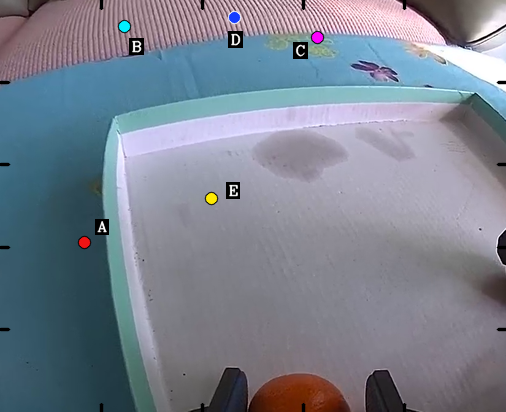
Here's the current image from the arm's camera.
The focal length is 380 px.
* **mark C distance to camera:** 15.9 in
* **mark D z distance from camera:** 17.5 in
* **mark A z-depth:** 7.5 in
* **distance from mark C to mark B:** 9.4 in
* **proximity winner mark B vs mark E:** mark E
